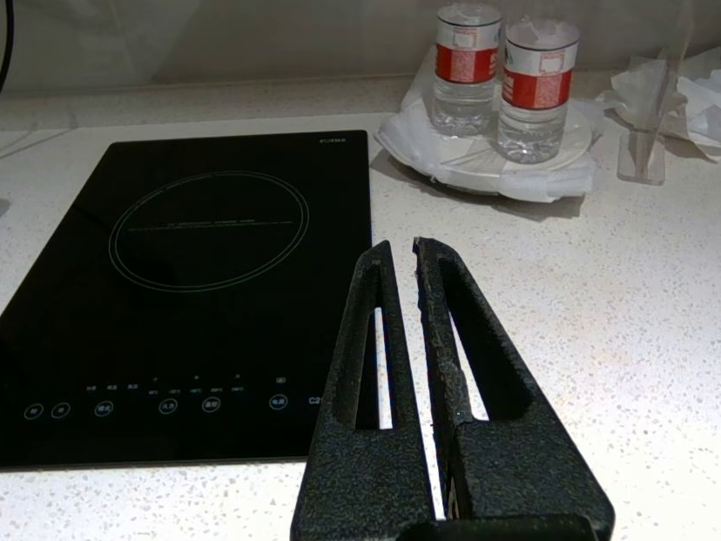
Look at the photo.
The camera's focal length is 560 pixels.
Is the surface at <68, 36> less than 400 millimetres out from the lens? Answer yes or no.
no

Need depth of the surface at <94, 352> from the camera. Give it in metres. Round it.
About 0.42 metres from the camera.

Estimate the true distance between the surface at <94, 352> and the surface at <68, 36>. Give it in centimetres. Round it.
Somewhere around 43 centimetres.

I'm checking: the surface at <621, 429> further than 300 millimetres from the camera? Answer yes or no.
yes

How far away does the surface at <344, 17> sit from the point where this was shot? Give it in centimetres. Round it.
It's about 65 centimetres away.

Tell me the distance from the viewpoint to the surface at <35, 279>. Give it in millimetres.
Roughly 494 millimetres from the viewpoint.

